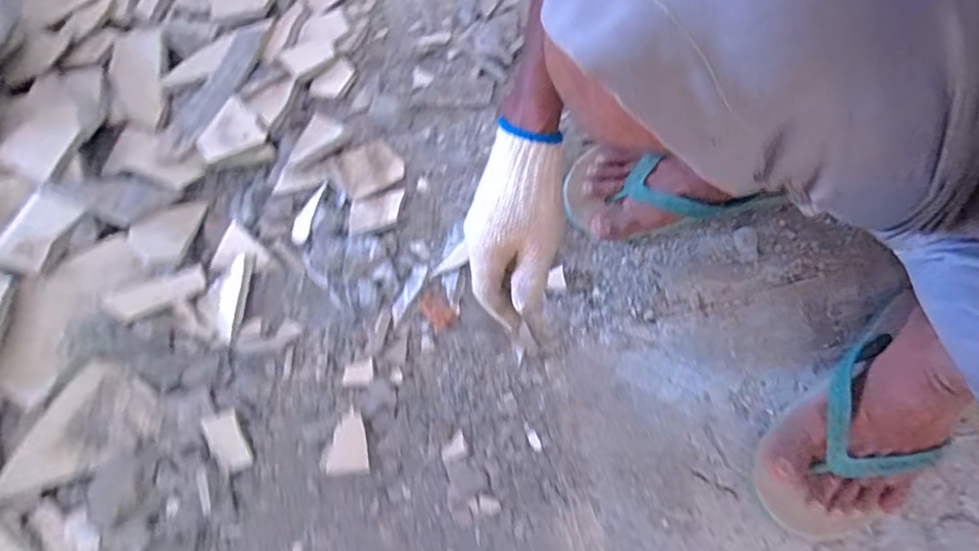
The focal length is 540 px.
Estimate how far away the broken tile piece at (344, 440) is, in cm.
52.9
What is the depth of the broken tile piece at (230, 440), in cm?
54.8
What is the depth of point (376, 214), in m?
0.60
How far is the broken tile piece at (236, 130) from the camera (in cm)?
60.4
